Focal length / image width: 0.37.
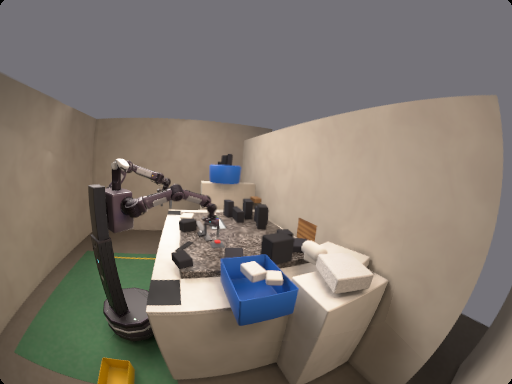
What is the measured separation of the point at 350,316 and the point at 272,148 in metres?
2.066

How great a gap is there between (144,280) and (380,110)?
2.844m

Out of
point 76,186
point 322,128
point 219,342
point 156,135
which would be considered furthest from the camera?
point 156,135

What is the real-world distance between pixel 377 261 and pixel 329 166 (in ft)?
2.663

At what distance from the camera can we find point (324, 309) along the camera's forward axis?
70.6 centimetres

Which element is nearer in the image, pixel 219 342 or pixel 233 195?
pixel 219 342

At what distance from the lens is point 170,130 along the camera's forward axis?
134.01 inches

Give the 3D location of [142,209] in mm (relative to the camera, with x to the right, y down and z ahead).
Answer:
(-692, 107, 1022)

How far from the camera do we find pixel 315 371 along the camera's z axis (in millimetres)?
820

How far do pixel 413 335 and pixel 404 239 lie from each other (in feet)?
1.979

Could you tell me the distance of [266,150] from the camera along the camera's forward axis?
8.501 feet

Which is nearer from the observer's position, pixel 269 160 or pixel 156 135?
pixel 269 160

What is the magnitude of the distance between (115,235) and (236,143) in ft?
10.288

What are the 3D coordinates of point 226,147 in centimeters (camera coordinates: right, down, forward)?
(-61.4, -92.7, 387.6)

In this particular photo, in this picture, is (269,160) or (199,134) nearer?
(269,160)

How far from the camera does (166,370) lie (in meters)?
0.835

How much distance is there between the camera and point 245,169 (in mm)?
3435

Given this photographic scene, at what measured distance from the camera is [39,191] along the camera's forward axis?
1275mm

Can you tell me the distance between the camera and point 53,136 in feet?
4.844

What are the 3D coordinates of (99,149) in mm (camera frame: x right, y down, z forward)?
(-3168, -860, 2892)

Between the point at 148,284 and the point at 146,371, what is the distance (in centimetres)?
119.6

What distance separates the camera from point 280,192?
220.8 cm

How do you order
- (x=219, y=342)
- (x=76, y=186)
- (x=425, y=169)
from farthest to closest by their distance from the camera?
1. (x=76, y=186)
2. (x=219, y=342)
3. (x=425, y=169)
